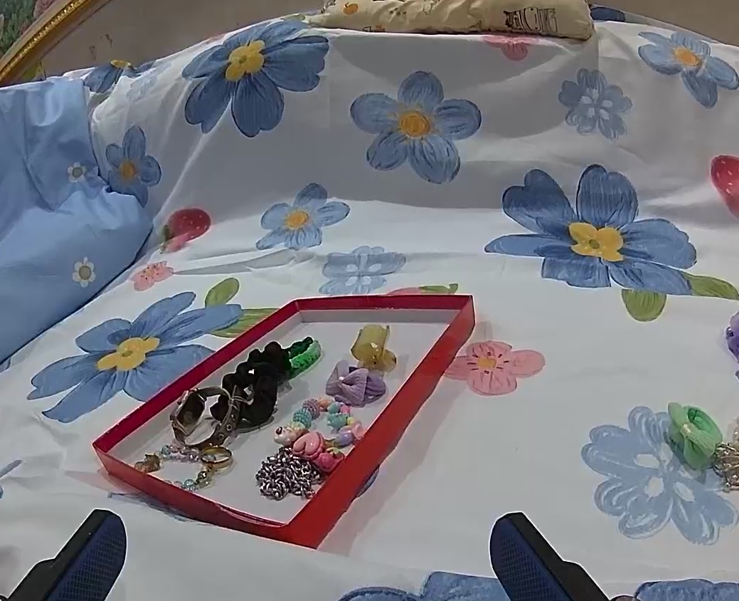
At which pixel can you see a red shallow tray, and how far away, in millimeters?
(218, 510), 191 millimeters

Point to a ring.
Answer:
(218, 458)

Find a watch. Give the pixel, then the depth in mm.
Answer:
(199, 414), 334 mm

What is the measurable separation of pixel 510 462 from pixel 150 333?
0.455 metres

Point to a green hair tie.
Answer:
(694, 433)

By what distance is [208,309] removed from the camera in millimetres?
541

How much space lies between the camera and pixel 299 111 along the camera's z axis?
631 millimetres

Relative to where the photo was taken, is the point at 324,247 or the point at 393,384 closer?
the point at 393,384

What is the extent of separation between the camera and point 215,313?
1.727 ft

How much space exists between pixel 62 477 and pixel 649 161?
758mm

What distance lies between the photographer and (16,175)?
2.242ft

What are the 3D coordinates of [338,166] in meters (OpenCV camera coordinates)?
(-0.042, -0.205, 0.647)

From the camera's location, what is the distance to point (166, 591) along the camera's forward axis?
14.3cm

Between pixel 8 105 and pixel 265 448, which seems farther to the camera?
pixel 8 105

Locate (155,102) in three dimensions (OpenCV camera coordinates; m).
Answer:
(-0.382, -0.399, 0.706)

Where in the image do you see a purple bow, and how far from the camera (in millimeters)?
(357, 383), 315 millimeters

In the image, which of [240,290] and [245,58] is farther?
[245,58]

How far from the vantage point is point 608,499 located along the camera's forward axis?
19.3cm

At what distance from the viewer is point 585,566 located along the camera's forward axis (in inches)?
6.25

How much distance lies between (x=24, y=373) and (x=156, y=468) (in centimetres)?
36.8

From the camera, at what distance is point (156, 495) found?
0.232 meters

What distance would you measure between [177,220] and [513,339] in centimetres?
64.7

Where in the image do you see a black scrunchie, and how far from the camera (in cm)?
(257, 383), 33.2 cm
